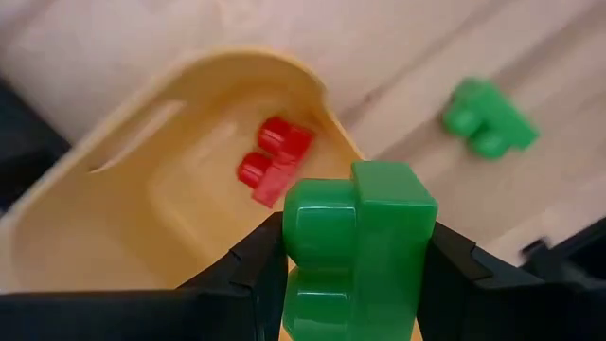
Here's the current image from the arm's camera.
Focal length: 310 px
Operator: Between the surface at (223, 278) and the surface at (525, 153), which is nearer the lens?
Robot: surface at (223, 278)
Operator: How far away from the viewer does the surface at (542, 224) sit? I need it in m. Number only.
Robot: 0.291
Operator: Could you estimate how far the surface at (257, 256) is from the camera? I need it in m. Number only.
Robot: 0.071
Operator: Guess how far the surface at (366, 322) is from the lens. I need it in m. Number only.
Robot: 0.087
